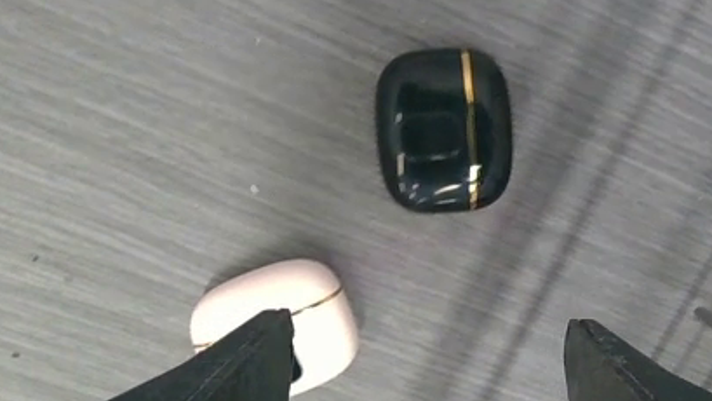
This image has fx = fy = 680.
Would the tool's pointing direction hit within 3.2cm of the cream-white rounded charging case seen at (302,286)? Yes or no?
no
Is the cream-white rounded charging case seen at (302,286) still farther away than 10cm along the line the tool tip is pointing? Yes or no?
no
